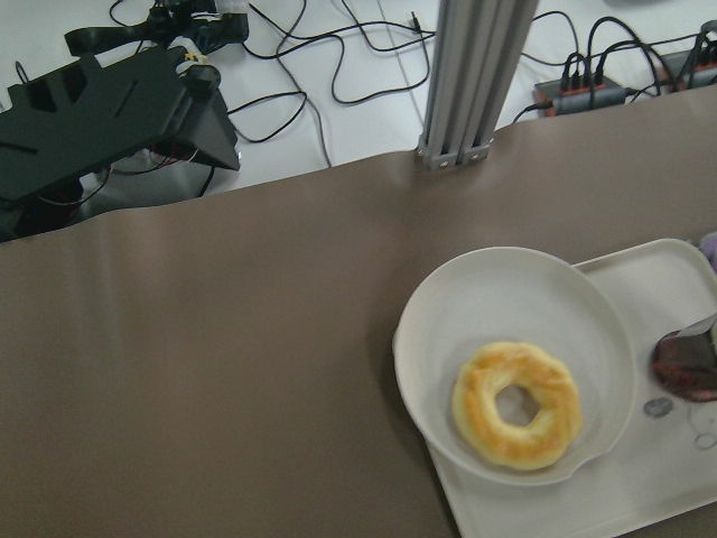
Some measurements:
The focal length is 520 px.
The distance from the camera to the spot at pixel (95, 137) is 52.5 cm.
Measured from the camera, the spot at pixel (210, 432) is 45.0 cm away.
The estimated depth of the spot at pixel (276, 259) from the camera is 50.1 cm.
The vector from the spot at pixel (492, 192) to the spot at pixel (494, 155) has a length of 4.2 cm.
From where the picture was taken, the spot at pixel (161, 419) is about 45.4 cm away.
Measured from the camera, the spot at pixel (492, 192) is 52.0 cm away.
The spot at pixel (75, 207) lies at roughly 58.0 cm from the camera.
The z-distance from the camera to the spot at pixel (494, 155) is 53.3 cm.
